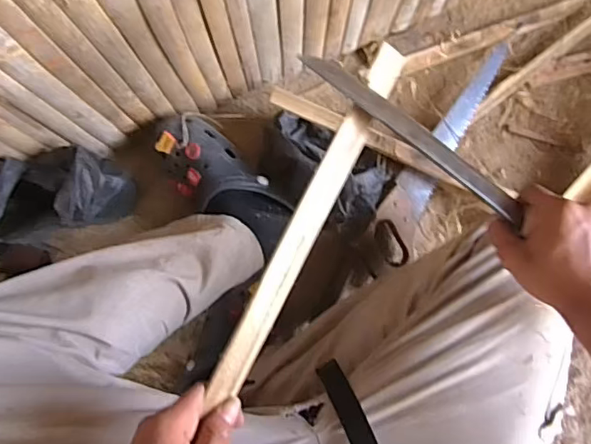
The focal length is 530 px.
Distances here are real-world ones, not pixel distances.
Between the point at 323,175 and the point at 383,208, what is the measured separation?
332mm

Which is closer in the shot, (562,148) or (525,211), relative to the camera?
(525,211)

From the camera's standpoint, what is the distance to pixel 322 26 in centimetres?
69.6

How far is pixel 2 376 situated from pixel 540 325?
51.9cm

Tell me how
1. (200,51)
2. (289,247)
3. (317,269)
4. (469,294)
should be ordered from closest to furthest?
(289,247) → (469,294) → (200,51) → (317,269)

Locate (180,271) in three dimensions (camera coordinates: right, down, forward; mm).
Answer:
(-133, 57, 615)

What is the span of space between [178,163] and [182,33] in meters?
0.192

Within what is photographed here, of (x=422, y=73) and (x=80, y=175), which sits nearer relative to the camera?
(x=80, y=175)

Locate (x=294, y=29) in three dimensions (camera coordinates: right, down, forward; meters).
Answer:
(-0.002, -0.247, 0.684)

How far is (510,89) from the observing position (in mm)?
817

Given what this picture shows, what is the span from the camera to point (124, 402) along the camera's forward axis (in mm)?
493

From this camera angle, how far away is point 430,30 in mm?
846

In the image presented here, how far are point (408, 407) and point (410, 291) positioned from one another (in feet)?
0.484

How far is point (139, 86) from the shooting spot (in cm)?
65.0

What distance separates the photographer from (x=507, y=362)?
523 millimetres

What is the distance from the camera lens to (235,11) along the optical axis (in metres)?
0.573

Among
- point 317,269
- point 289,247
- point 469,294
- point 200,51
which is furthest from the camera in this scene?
point 317,269

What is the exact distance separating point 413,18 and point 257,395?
22.97 inches

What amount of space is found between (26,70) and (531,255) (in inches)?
19.64

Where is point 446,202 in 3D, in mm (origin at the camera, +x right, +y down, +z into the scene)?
(228, -29, 796)

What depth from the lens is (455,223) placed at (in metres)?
0.796

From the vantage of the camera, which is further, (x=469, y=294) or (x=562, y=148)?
(x=562, y=148)

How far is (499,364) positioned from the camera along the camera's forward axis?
1.712 ft
